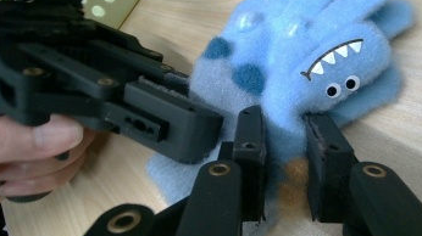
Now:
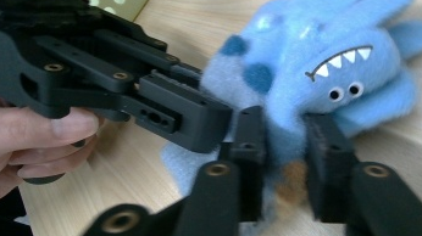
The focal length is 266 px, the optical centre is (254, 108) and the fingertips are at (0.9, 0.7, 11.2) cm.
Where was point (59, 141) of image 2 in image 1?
[41, 153]
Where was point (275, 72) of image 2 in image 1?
[265, 72]
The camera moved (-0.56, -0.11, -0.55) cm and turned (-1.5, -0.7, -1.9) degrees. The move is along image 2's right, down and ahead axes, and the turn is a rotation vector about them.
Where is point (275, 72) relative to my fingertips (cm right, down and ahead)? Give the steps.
Match in image 1: (265, 72)
Lens distortion: small
Corrected for the turn = (265, 72) rotated by (1.5, 0.7, 1.9) degrees = (270, 65)
Shift in y = 65 - 72 = -7 px, too small to triangulate
Depth ~ 10.9 cm
Right of the camera = (x - centre x) * depth / focal length = (275 - 254) * 10.9 / 266 = 0.9 cm
Down from the camera = (y - centre y) * depth / focal length = (72 - 108) * 10.9 / 266 = -1.5 cm
Offset = (right, down, depth) - fingertips = (0.9, -1.5, 10.9) - (0.9, 0.7, 11.2) = (0.0, -2.2, -0.3) cm
Between the fingers? no
